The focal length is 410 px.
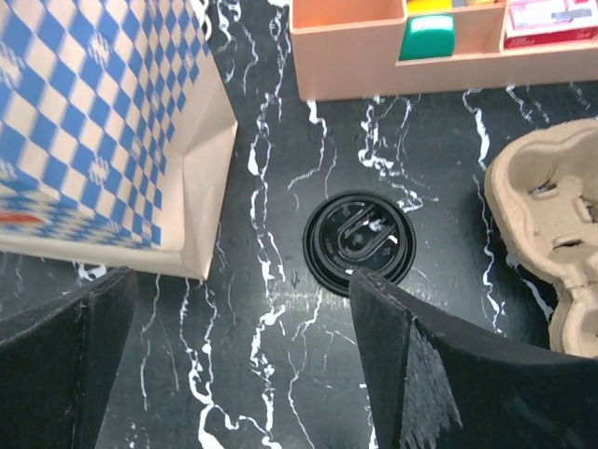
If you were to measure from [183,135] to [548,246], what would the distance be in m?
0.277

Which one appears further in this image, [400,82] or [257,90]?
[257,90]

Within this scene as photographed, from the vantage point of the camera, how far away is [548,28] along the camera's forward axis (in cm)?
33.6

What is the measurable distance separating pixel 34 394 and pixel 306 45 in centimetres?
30.0

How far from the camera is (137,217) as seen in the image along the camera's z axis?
21.9cm

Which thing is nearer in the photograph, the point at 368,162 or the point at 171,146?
the point at 171,146

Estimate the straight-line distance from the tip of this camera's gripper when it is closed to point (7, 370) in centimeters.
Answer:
8.5

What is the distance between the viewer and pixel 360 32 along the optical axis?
306 millimetres

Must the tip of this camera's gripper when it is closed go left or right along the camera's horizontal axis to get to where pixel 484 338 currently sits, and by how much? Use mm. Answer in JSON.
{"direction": "right", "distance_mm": 59}

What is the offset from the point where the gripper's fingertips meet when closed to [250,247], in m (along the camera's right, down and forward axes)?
(-0.020, 0.000, 0.198)

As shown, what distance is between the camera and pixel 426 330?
0.088m

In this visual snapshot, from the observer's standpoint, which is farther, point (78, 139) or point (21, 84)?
point (78, 139)

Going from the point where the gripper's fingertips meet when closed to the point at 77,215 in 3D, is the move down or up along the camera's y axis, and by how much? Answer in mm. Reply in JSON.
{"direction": "up", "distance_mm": 23}

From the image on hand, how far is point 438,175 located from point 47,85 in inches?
11.68

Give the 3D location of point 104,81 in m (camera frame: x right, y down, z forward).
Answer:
(-0.087, -0.064, 0.174)

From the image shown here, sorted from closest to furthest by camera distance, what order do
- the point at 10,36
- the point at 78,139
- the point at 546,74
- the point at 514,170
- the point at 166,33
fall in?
the point at 10,36 → the point at 78,139 → the point at 166,33 → the point at 514,170 → the point at 546,74

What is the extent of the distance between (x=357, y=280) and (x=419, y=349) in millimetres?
51

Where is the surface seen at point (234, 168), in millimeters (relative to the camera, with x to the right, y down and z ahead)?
(-60, -51, 370)

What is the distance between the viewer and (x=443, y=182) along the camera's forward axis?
350 mm

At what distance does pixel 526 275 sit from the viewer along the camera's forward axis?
0.322 meters

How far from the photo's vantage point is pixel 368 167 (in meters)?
0.359

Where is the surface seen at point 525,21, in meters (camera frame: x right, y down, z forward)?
(0.179, -0.161, 0.338)

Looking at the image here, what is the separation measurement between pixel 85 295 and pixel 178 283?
241 mm

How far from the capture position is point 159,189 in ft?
0.815

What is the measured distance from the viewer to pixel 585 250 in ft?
0.942

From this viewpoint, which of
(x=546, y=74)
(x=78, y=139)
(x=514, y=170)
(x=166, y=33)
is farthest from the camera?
(x=546, y=74)

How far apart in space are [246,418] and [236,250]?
0.437 feet
